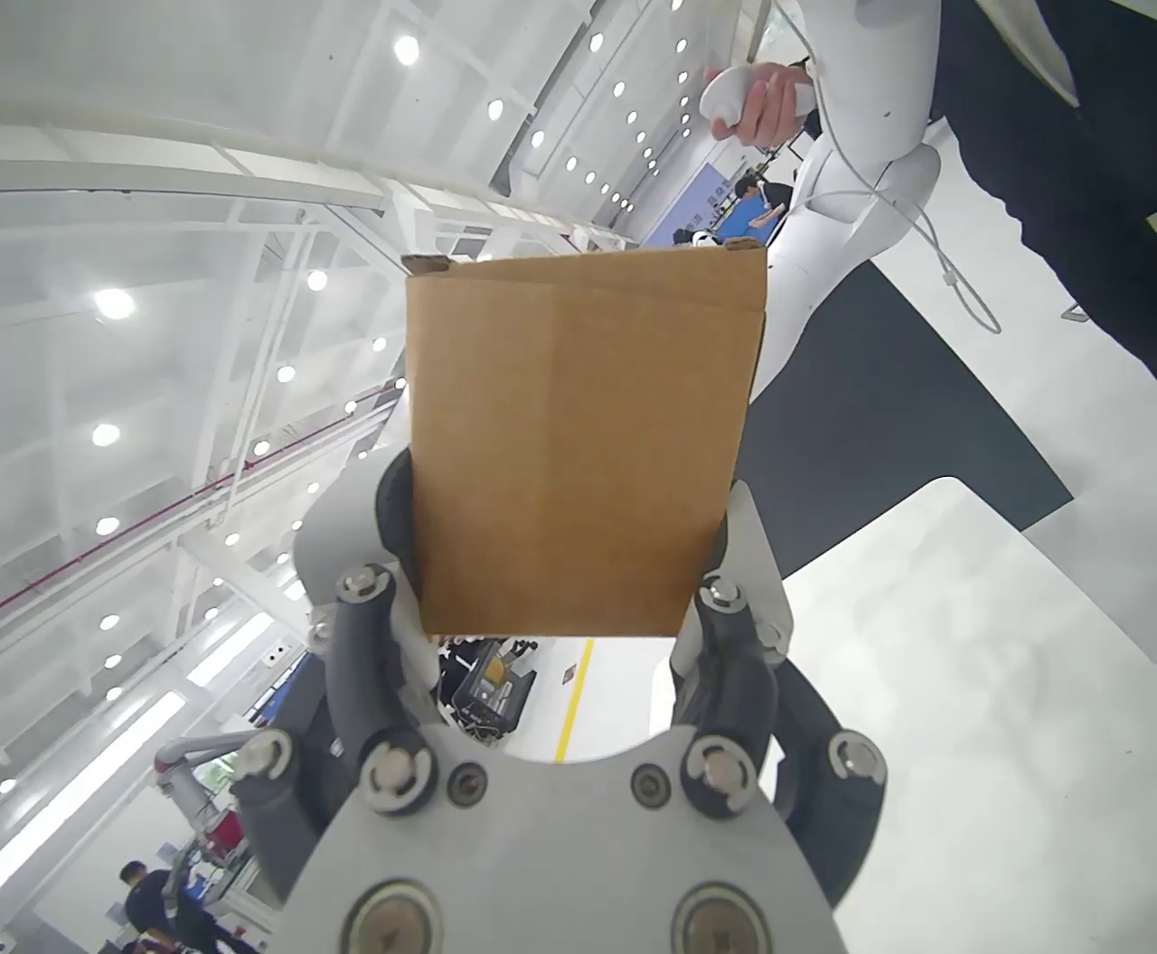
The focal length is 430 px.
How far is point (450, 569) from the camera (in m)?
0.107
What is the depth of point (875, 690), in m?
0.463
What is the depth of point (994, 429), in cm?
96.8
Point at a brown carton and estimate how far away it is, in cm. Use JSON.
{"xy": [580, 392], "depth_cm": 9.8}
